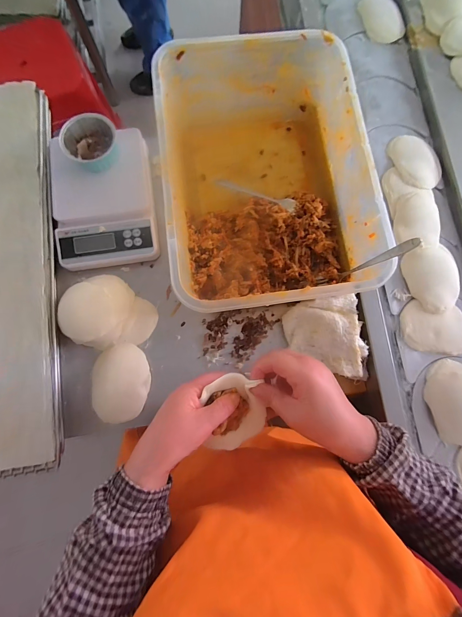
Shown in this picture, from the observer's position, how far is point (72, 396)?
426 mm

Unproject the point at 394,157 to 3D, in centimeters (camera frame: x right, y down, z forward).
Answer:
(27.2, -25.1, 46.2)

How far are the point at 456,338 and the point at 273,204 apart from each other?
34.4 cm

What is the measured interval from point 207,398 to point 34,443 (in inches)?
10.06

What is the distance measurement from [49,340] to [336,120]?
1.728ft

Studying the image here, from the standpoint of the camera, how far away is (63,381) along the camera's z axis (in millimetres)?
426

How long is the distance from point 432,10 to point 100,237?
72.7 cm

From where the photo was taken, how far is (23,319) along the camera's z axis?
39.4 centimetres

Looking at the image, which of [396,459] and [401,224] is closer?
[396,459]

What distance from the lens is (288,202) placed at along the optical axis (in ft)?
1.490

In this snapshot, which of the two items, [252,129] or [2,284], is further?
[252,129]

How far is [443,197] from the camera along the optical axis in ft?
1.519

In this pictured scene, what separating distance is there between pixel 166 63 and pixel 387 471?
56.5 cm

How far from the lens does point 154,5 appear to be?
3.614 ft

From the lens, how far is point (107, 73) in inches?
52.96

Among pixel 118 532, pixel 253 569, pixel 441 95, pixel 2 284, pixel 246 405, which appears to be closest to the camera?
pixel 253 569

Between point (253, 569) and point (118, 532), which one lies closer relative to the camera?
point (253, 569)

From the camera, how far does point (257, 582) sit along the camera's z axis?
186mm

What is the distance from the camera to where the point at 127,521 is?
24.3 centimetres

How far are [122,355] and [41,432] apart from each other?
137 millimetres

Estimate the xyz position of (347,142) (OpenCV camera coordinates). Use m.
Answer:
(0.164, -0.234, 0.390)

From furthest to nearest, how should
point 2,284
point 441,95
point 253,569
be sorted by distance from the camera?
point 441,95
point 2,284
point 253,569

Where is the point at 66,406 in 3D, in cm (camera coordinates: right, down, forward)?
(-25.0, 14.9, 42.1)
